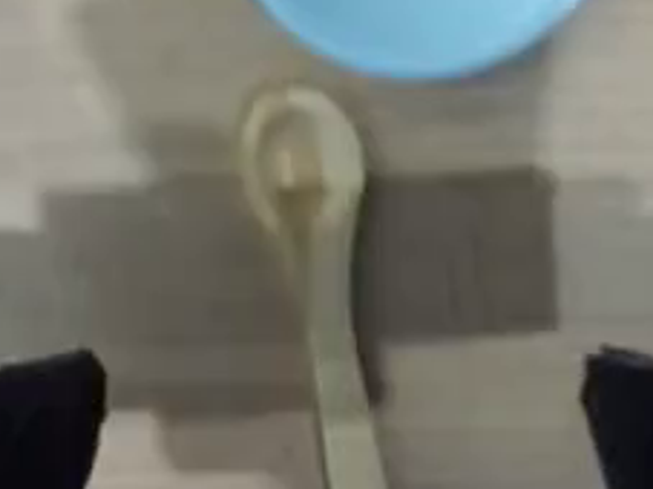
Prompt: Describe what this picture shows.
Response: A blurry view of a pale spoon lying on a patterned grey-brown surface, with part of a light blue rounded object at the top and two dark gripper fingers at the lower left and right edges.

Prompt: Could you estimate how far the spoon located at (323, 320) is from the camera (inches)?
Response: roughly 9.1 inches

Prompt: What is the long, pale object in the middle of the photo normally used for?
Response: Scooping or stirring food

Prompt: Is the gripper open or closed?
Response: Open

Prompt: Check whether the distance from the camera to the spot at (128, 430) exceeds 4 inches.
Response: yes

